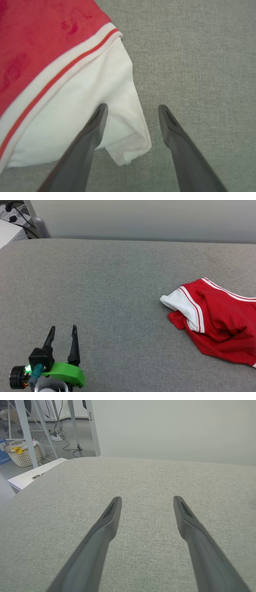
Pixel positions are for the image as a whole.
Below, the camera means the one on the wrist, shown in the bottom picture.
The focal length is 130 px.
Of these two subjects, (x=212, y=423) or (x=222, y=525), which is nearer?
(x=222, y=525)

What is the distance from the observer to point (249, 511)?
20.0cm

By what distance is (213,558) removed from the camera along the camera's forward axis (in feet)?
0.19

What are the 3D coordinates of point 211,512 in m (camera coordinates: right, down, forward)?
(0.141, 0.028, 0.207)

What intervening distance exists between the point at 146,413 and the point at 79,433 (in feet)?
5.20

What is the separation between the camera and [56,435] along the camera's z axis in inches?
63.34

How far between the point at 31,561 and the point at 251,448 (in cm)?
77.7

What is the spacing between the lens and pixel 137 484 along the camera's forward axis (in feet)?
0.93

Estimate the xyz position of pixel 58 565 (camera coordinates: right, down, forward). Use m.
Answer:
(-0.085, 0.085, 0.167)

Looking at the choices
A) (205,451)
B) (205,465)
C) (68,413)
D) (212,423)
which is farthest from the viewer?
(68,413)

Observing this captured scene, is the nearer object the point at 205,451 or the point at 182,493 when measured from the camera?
the point at 182,493

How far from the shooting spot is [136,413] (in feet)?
1.70

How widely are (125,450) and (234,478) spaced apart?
481mm

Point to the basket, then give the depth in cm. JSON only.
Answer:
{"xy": [22, 454], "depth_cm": 101.6}

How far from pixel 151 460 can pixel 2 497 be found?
3.047 feet

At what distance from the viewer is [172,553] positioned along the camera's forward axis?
0.16 meters

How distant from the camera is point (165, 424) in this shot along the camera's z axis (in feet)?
1.70

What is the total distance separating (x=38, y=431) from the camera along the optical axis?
189.9 cm
